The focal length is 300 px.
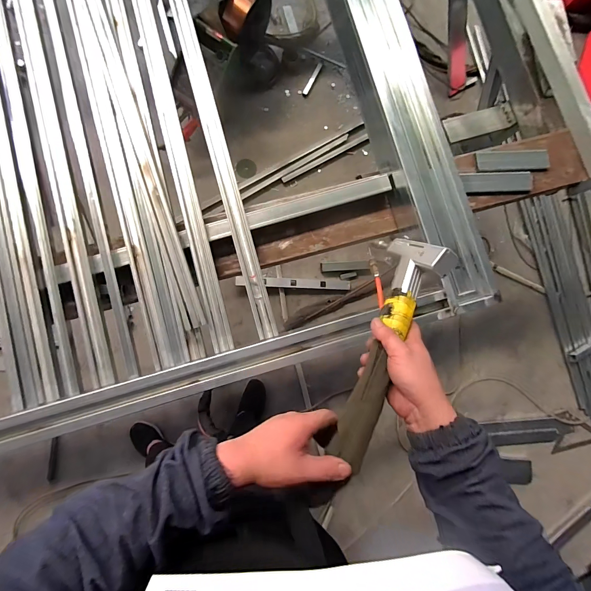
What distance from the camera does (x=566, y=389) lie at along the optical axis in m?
1.466

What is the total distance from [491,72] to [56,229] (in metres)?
1.370

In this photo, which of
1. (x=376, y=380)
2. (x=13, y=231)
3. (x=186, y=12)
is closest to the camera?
(x=376, y=380)

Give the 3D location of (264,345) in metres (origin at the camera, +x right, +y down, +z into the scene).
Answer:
(-0.064, 0.097, 0.611)

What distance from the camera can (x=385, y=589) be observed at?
0.600 ft

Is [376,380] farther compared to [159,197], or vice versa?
[159,197]

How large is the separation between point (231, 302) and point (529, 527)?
1051 mm

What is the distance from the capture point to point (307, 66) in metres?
1.424

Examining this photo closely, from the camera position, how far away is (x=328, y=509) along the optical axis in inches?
50.99

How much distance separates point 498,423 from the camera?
56.52 inches

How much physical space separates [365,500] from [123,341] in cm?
122.9

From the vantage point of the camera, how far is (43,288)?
0.577 meters

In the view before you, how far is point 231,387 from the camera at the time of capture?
1361 mm

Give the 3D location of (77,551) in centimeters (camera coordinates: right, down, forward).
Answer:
(-19.0, 22.1, 26.4)

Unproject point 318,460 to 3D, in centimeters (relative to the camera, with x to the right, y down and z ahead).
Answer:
(2.6, 19.5, 37.4)

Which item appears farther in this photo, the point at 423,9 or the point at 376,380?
the point at 423,9

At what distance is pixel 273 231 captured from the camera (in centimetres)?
69.2

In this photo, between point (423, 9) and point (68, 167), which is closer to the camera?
point (68, 167)

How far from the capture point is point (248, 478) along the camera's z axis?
0.347m

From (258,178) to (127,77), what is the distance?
30.47 inches

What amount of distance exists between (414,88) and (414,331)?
582 millimetres

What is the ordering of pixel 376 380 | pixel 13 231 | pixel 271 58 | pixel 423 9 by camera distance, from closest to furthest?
pixel 376 380, pixel 13 231, pixel 271 58, pixel 423 9

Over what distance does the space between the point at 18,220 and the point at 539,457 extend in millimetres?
2041
